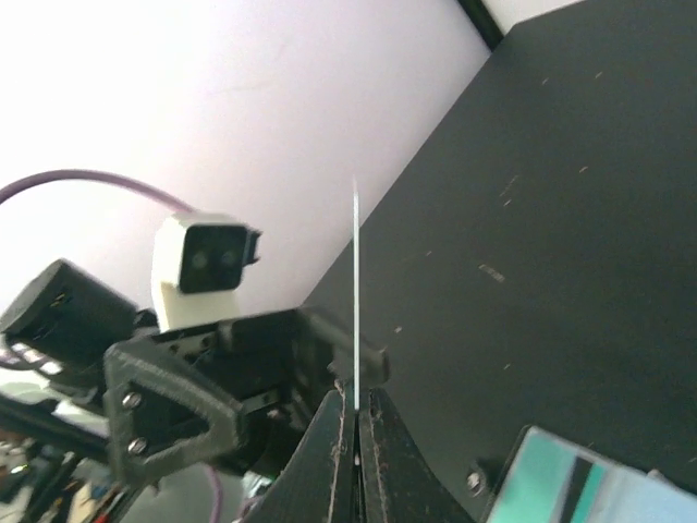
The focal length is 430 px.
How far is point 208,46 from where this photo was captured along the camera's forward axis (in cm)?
64.7

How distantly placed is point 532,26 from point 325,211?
481 mm

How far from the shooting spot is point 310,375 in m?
0.269

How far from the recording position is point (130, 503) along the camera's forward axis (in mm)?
745

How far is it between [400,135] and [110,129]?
49.1 centimetres

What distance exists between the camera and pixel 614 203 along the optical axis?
40.0 centimetres

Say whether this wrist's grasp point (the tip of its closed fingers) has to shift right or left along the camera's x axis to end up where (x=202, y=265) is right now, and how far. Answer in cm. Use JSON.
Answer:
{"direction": "left", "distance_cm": 8.3}

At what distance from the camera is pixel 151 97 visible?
63.1 cm

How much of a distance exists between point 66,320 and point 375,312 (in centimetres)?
37.9

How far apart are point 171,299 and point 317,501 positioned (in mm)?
215

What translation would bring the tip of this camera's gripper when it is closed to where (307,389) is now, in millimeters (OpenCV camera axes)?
(-26, 48, 177)

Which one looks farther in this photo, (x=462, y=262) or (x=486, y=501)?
(x=462, y=262)

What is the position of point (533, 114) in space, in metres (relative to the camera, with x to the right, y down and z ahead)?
(0.258, -0.202, 0.577)

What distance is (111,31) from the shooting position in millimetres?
592

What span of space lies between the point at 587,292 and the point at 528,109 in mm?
332

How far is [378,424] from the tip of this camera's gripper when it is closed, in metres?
0.024

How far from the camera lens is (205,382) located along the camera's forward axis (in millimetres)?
180

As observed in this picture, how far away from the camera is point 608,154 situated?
0.441 m

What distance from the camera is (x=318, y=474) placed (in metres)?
0.058

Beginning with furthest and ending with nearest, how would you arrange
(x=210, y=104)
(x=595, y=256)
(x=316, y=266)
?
1. (x=316, y=266)
2. (x=210, y=104)
3. (x=595, y=256)

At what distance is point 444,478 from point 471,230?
0.945ft

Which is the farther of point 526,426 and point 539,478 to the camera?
point 526,426

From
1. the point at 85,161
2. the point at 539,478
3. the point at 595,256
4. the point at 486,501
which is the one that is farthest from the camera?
the point at 85,161

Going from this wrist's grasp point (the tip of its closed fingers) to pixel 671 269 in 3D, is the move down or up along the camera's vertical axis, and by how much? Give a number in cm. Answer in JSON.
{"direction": "up", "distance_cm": 2.8}

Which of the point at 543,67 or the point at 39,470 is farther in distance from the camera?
the point at 39,470

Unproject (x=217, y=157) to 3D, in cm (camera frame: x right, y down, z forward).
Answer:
(-20.6, -17.1, 68.9)

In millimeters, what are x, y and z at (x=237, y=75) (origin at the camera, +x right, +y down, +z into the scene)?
(-169, -298, 674)
